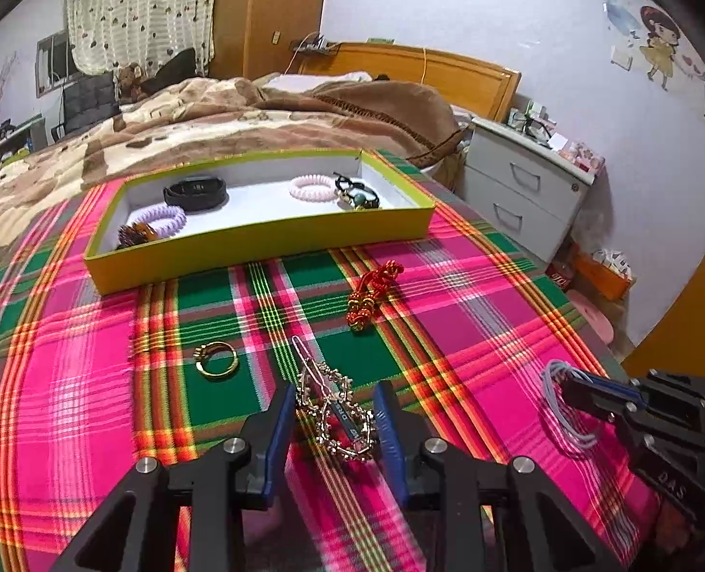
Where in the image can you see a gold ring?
[216,359]

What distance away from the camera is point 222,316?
166mm

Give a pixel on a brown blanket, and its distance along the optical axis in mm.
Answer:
(243, 114), 844 mm

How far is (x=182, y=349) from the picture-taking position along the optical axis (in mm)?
144

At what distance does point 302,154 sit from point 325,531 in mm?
342

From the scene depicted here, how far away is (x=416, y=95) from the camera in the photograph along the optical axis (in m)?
0.798

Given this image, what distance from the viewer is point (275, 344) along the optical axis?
158 mm

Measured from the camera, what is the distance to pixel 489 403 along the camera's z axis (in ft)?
0.486

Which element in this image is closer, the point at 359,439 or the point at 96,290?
the point at 359,439

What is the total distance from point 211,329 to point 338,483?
0.110 metres

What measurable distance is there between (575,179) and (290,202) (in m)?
0.794

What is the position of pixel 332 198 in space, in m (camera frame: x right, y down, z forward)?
(-0.020, -0.089, 0.291)

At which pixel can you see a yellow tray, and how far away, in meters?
(262, 244), 0.201 meters

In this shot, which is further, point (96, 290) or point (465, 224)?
point (465, 224)

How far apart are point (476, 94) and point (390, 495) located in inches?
55.31

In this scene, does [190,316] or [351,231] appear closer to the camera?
[190,316]

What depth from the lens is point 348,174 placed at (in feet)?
1.149

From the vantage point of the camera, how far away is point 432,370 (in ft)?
0.527

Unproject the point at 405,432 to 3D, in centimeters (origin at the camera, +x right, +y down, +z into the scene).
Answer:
(1.7, 4.5, 8.4)

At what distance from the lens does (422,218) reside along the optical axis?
9.82 inches
